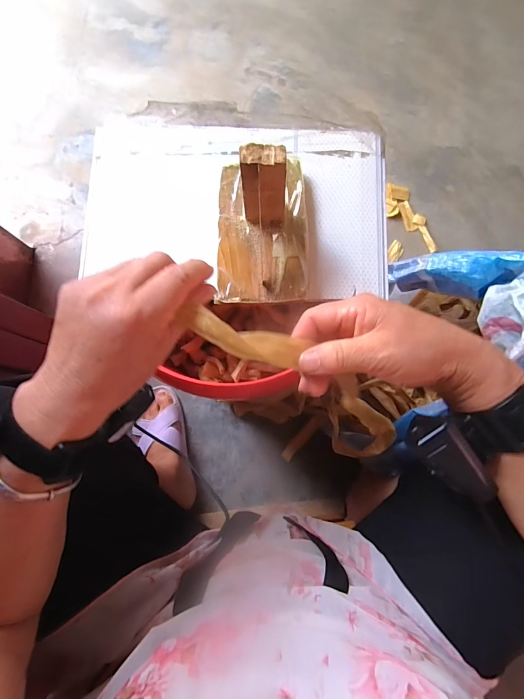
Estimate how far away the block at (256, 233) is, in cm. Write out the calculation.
Endpoints: (262, 144), (262, 303)
True size ≈ 14.2 cm
Size in the image = 303 - 144 = 159 px
Focal length ≈ 350 px
Distance from the camera = focal length * true size / size in the image = 350 * 14.2 / 159 = 31.3 cm
